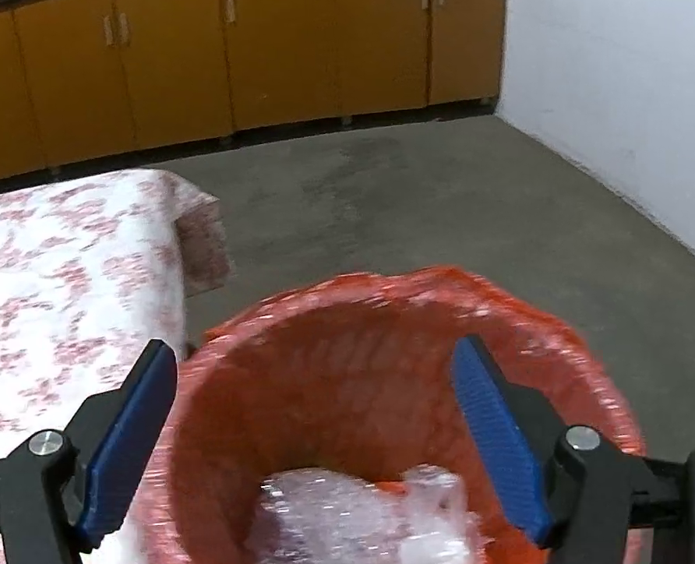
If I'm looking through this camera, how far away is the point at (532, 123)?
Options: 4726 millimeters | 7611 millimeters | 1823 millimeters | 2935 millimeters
1823 millimeters
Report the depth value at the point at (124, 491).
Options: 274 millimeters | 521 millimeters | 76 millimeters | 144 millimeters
76 millimeters
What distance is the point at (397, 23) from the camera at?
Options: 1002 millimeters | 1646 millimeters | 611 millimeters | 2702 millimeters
1646 millimeters
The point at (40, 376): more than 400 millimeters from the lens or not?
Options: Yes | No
No
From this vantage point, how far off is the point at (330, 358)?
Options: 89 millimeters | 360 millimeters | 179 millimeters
360 millimeters
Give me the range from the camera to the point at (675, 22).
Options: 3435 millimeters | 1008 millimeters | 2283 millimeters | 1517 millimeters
1008 millimeters
